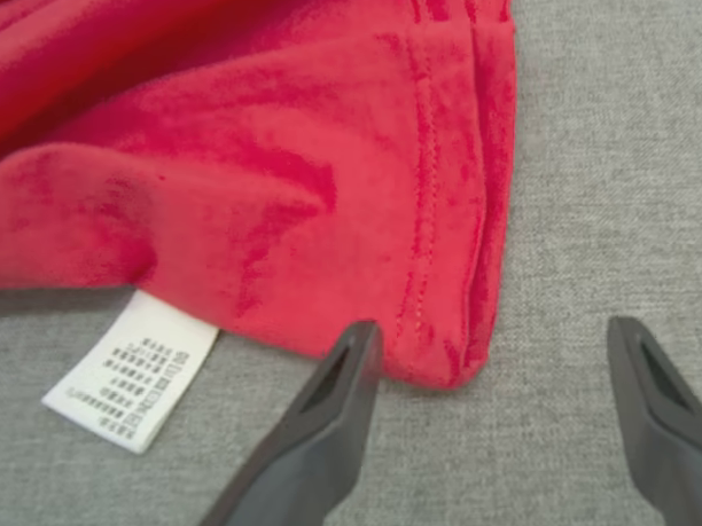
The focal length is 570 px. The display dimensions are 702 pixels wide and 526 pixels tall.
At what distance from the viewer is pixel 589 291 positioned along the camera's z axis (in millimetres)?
117

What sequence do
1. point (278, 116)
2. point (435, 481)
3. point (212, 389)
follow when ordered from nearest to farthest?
point (435, 481) → point (212, 389) → point (278, 116)

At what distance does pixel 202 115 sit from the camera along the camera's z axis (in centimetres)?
16.1

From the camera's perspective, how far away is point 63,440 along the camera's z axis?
132 millimetres

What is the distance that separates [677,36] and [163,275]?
0.502 feet

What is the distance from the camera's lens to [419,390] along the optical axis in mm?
116

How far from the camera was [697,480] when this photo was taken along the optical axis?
0.207 feet

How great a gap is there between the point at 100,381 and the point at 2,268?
0.101 ft

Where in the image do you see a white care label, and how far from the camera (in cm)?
(131,369), 13.5 cm

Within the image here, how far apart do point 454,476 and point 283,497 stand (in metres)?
0.044

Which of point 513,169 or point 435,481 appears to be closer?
point 435,481

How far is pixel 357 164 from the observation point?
0.139m

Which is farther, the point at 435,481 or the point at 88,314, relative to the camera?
the point at 88,314

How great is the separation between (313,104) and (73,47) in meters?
0.059

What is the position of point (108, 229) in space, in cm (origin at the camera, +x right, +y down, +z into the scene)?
(-5.2, -0.7, 13.7)

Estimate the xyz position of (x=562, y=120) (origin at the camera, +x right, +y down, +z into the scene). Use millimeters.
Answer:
(56, -38, 144)

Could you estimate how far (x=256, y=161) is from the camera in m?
0.151

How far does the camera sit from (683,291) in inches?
4.38
